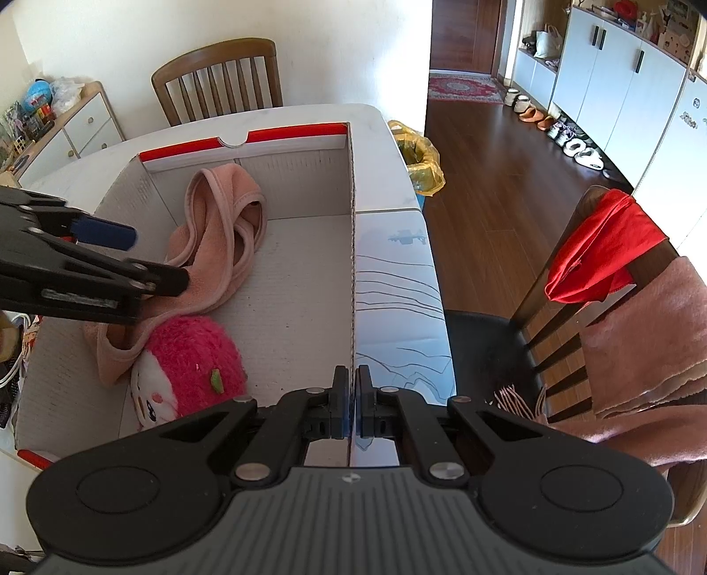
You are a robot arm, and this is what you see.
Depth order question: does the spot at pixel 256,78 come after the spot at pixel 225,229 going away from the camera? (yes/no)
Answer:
Yes.
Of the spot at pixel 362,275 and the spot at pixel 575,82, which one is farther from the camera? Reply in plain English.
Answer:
I think the spot at pixel 575,82.
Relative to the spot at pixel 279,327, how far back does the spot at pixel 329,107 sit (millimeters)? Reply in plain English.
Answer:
by 205mm
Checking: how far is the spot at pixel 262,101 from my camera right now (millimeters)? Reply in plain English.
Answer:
It's about 971mm away.
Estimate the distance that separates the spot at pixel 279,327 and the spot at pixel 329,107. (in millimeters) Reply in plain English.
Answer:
~382mm
